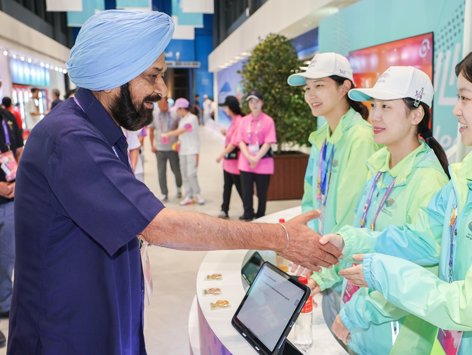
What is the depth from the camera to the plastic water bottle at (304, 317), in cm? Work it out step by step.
Edge pixels: (303, 276), (303, 349)
True span parallel to the image plane ~ 30.0 cm
Apparent span = 349 - 276 = 73 px
Focal length ~ 430 px
Depth = focal length * true span / apparent span = 430 * 30.0 / 73 = 176.7 cm
